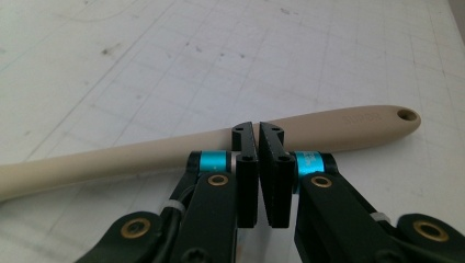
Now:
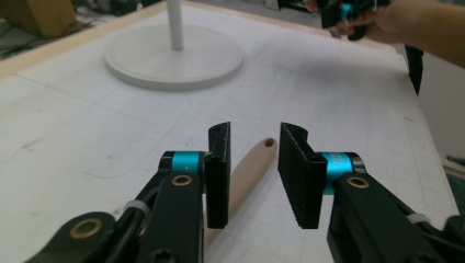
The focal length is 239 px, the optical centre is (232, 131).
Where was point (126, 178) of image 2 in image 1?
[112, 22]
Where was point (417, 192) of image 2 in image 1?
[433, 48]
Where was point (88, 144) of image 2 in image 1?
out of view
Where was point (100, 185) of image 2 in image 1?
[80, 28]
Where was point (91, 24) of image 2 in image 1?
out of view
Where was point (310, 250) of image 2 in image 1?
[328, 89]
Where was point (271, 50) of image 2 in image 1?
out of view
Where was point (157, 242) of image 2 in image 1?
on the gripper
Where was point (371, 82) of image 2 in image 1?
out of view
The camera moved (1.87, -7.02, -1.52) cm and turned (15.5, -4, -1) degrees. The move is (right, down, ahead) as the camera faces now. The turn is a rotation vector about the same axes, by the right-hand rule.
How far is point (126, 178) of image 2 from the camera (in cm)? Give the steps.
Match in image 1: (112, 22)
Lens distortion: small
Without the rotation = (112, 22) rotated by (-15.5, 4, 1) degrees = (142, 93)
Shift in y = 93 - 178 = -85 px
Pixels from centre = 93 - 131 = -38 px
Depth = (focal length · move down - pixels from centre · move ahead) / shift = (239 · (-7.02) - (-38) · (-1.52)) / (-85) = (-1677.78 - 57.76) / (-85) = -1735.54 / (-85) = 20.4 cm
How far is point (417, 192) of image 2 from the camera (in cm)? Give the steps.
Match in image 1: (433, 48)
Lens distortion: small
Without the rotation = (433, 48) rotated by (-15.5, 4, 1) degrees = (452, 116)
Shift in y = 116 - 192 = -76 px
Pixels from centre = 116 - 131 = -15 px
Depth = (focal length · move down - pixels from centre · move ahead) / shift = (239 · (-7.02) - (-15) · (-1.52)) / (-76) = (-1677.78 - 22.8) / (-76) = -1700.58 / (-76) = 22.4 cm
